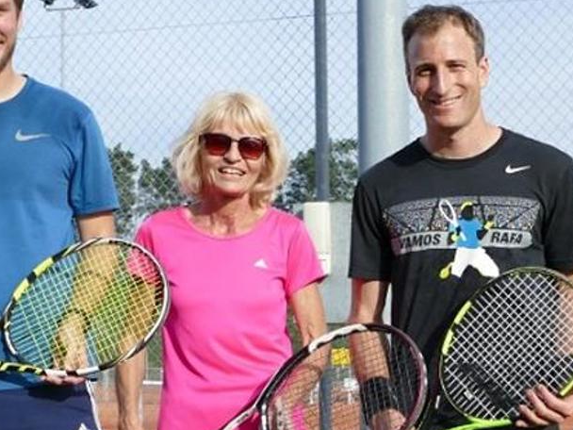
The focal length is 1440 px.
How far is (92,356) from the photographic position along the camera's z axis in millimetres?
3663

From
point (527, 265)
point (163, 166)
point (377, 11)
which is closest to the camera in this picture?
point (527, 265)

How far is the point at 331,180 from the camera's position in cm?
536

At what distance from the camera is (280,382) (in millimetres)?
3562

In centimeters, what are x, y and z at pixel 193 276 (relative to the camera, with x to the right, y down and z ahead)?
(-23, 16, 366)

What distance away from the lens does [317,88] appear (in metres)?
5.13

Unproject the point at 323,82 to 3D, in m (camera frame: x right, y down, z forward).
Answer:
(0.13, -0.47, 5.12)

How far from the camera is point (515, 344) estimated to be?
3382 millimetres

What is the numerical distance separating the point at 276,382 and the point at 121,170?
2.96 metres

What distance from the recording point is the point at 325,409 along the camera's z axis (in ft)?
14.1

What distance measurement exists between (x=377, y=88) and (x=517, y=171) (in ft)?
4.15

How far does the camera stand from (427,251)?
339 cm

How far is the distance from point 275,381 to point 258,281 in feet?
0.86

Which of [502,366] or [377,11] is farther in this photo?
[377,11]

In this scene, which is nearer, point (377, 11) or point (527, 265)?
point (527, 265)

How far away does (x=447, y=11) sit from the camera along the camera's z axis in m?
3.49

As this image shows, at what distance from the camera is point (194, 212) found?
382cm

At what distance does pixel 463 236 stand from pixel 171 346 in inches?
32.9

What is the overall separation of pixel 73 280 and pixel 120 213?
2711mm

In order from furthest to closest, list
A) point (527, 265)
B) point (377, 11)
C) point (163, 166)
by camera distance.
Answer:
point (163, 166) → point (377, 11) → point (527, 265)

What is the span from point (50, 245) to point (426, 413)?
981 mm

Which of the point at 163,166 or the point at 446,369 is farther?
the point at 163,166

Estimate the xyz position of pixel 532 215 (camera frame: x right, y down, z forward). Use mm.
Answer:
(579, 1, 3364)
